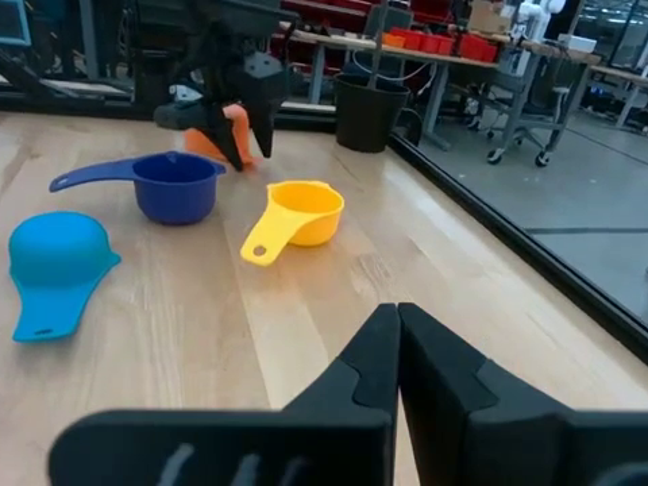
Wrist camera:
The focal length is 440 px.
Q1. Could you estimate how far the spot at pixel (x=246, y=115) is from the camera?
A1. 54.4 centimeters

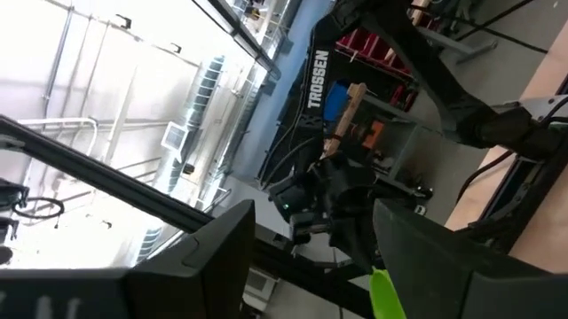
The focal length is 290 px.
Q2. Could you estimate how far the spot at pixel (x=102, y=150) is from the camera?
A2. 298.5 centimeters

